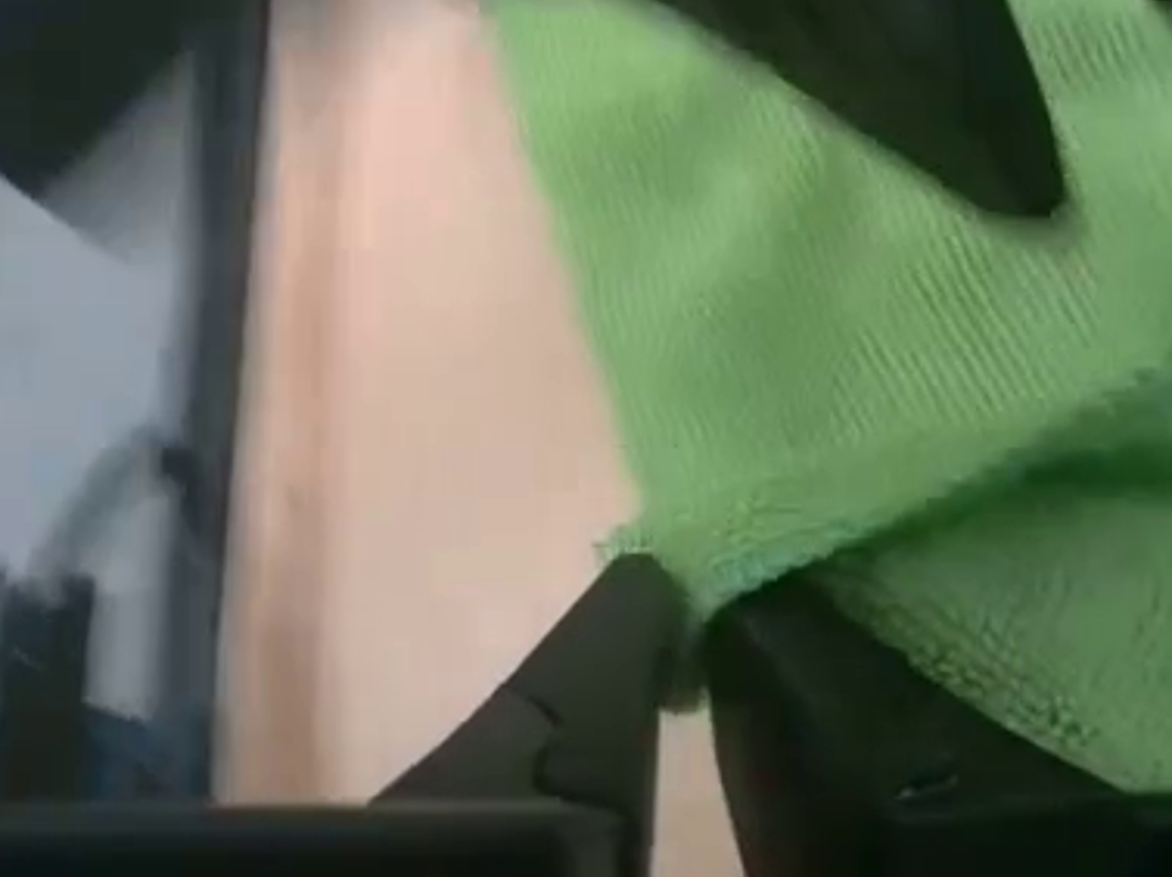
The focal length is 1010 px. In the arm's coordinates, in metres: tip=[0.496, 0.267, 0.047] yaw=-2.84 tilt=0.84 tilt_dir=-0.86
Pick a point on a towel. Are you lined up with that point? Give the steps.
Towel: at (1148, 446)
Where the gripper would land if it went straight down: (680, 586)
Offset right in the image: about 0.053 m
Offset up in the image: about 0.024 m
Image right, in the arm's axes = (cos(yaw), sin(yaw)) = (cos(-2.84), sin(-2.84)) = (-0.955, -0.297)
Image up, in the arm's axes = (-sin(yaw), cos(yaw)) = (0.297, -0.955)
Move = offset right * image right + offset up * image up = 0.053 * (-0.955, -0.297) + 0.024 * (0.297, -0.955) = (-0.043, -0.039) m
Target = tip + move = (0.496, 0.267) + (-0.043, -0.039) = (0.453, 0.228) m
Length of the move = sqrt((-0.043)^2 + (-0.039)^2) = 0.058 m
Lined up (within 0.02 m)? 0.058 >= 0.02, so no
